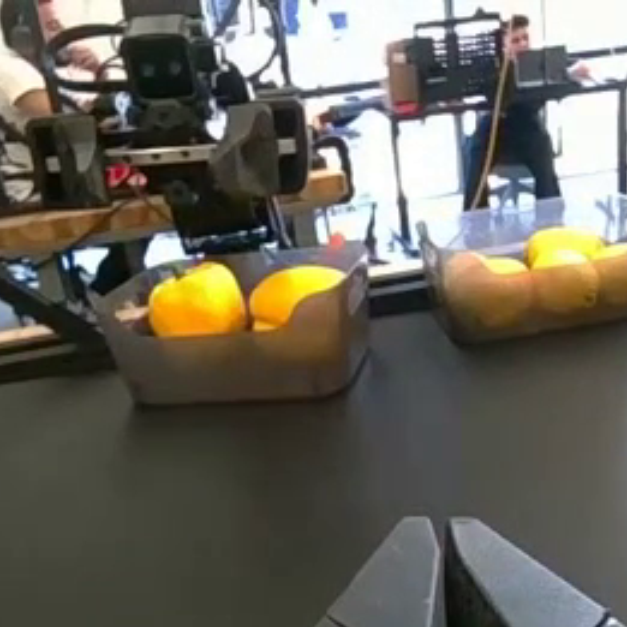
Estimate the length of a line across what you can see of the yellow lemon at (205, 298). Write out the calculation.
Actual span ≈ 7.3 cm
Opposite edges: (151, 302), (242, 296)
Span in pixels = √((242 − 151)² + (302 − 296)²) = 91 px
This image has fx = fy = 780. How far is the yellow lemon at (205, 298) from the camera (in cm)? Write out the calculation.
Distance = focal length × actual span ÷ span in pixels = 780 × 7.3 ÷ 91 = 62.6 cm
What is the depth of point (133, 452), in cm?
54.5
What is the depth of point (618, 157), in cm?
455.4
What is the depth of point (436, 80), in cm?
393.5
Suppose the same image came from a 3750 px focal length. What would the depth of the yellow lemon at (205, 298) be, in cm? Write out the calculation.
Distance = focal length × actual span ÷ span in pixels = 3750 × 7.3 ÷ 91 = 300.8 cm
